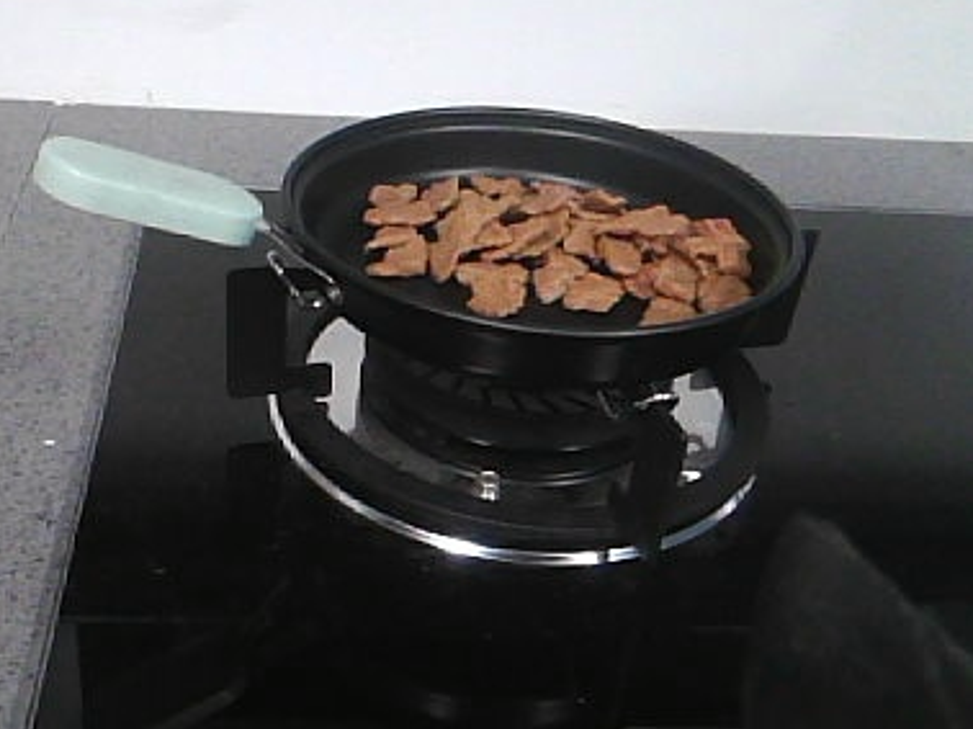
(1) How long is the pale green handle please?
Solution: 6.3 cm
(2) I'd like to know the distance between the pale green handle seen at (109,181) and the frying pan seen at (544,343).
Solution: 12.7 cm
